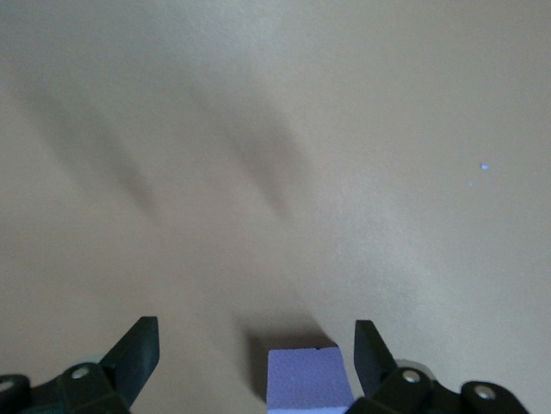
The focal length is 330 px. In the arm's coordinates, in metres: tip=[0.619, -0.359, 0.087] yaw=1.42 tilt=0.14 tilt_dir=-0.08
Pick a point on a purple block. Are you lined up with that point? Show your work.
Purple block: at (306, 379)
Where the gripper would land: (263, 264)
Offset right in the image: about 0.030 m
Offset up in the image: about -0.074 m
Image right, in the arm's axes = (cos(yaw), sin(yaw)) = (cos(1.42), sin(1.42)) = (0.150, 0.989)
Image up, in the arm's axes = (-sin(yaw), cos(yaw)) = (-0.989, 0.150)
Move = offset right * image right + offset up * image up = 0.030 * (0.150, 0.989) + (-0.074) * (-0.989, 0.150) = (0.078, 0.019) m
New position = tip + move = (0.619, -0.359) + (0.078, 0.019) = (0.697, -0.340) m
Distance to move = sqrt(0.078^2 + 0.019^2) = 0.080 m
Lined up (within 0.02 m)? 0.080 >= 0.02, so no
